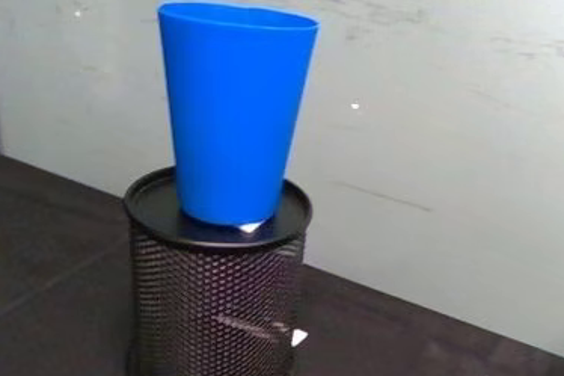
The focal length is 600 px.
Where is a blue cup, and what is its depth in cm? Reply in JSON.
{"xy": [234, 61], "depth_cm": 20.8}
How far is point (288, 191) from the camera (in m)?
0.286
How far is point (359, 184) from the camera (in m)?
0.662
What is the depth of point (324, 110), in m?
0.644
